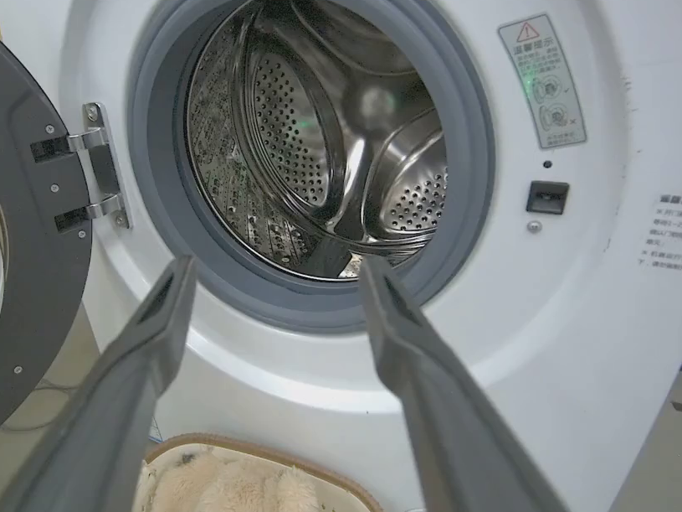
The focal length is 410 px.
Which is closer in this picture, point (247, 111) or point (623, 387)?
point (623, 387)

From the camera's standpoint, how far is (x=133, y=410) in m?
0.067

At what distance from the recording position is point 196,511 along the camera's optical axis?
1.373 feet

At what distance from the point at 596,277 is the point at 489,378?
4.60 inches

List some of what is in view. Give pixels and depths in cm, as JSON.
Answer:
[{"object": "drum", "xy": [284, 148], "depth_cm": 71.2}]

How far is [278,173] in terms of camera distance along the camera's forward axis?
0.726 meters

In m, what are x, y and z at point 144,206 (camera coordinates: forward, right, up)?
(0.425, -0.217, 0.055)

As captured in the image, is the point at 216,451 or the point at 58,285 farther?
the point at 216,451

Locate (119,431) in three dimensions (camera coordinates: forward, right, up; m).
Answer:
(0.062, -0.036, -0.029)

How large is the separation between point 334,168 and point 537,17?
0.494 meters

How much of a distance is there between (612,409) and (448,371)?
321 mm

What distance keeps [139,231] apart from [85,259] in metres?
0.066

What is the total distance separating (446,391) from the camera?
0.076 metres

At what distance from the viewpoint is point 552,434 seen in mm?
357

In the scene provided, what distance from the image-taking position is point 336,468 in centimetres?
47.0

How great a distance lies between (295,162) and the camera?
0.725 m

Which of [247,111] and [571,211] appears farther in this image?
[247,111]

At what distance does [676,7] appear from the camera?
0.218 metres
